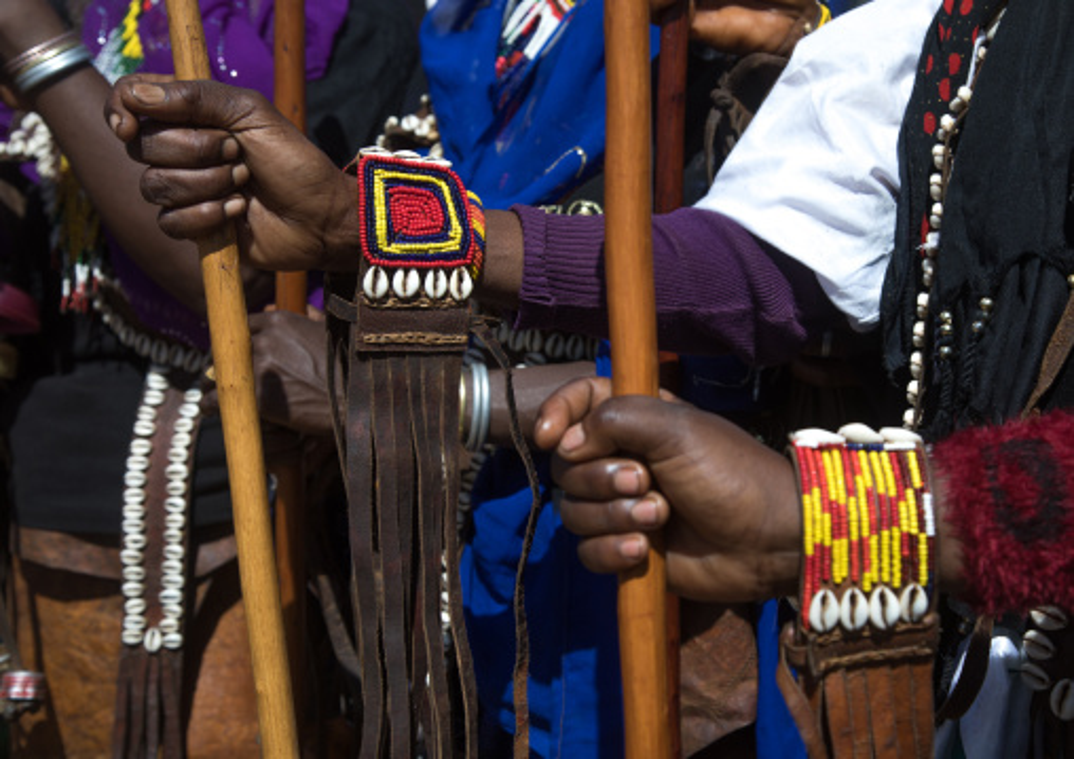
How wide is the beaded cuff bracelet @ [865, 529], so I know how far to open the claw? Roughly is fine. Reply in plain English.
7 cm
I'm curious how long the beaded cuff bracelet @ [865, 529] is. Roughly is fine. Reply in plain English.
around 10 cm
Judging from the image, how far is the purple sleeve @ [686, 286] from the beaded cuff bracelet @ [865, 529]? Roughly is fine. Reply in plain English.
Around 22 cm.
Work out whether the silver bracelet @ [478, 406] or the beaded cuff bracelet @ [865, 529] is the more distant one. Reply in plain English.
The farther one is the silver bracelet.
